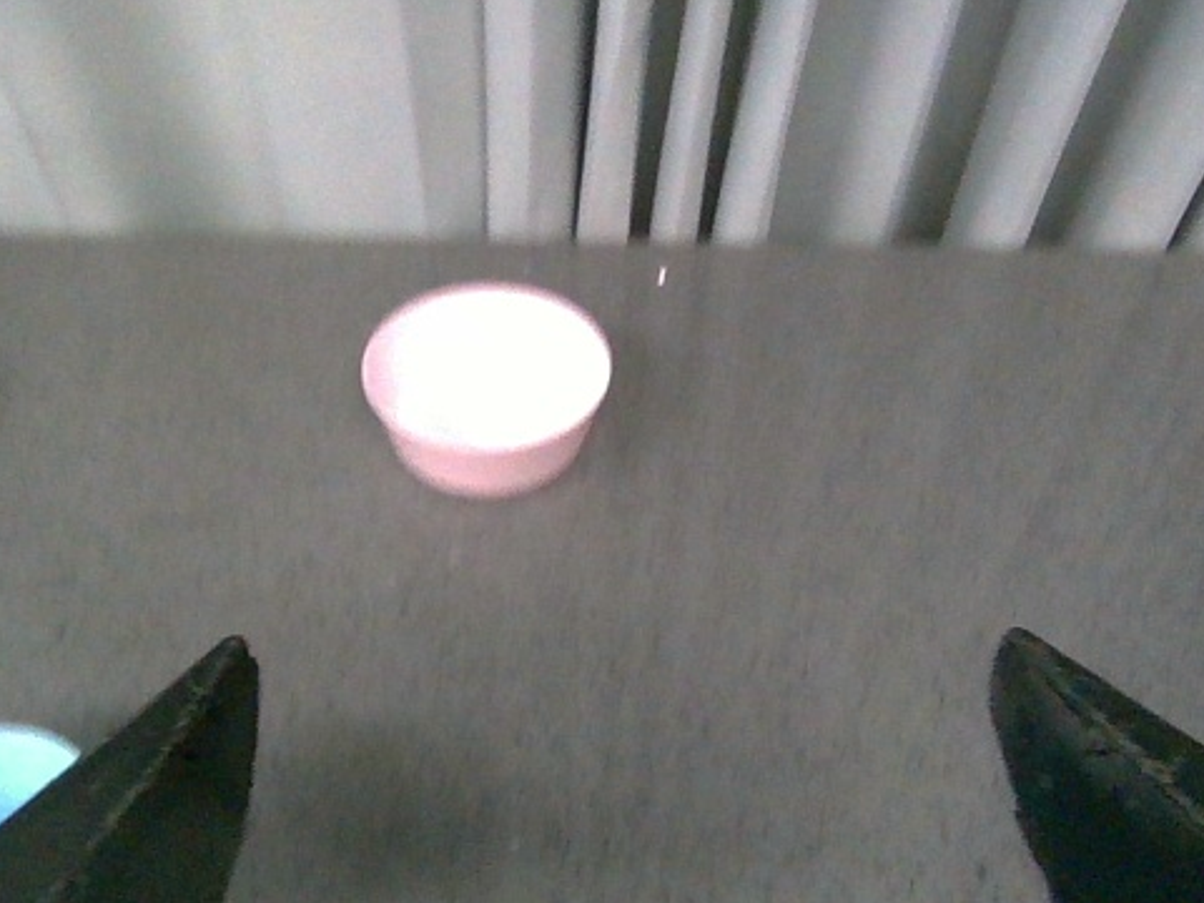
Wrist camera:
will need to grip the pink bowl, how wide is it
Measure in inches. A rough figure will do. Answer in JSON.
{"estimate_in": 5}

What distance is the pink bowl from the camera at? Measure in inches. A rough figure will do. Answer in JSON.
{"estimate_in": 21}

